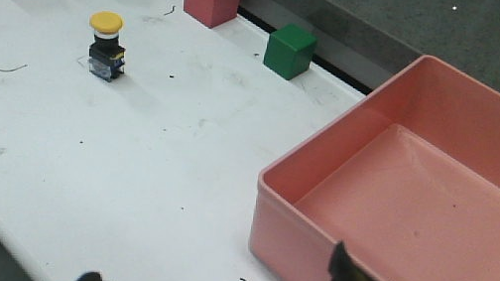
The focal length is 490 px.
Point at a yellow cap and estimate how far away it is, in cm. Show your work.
Location: (106, 22)
Edges: (90, 20), (122, 25)
Span in pixels = √((122 - 90)² + (25 - 20)²) = 32 px
True span ≈ 3.6 cm
Distance from the camera = focal length · true span / span in pixels = 490 · 3.6 / 32 = 55.1 cm
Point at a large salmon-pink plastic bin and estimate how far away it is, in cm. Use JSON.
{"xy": [417, 179], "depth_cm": 57.0}
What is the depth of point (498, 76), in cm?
57.5
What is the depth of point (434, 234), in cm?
51.8
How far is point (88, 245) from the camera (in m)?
0.454
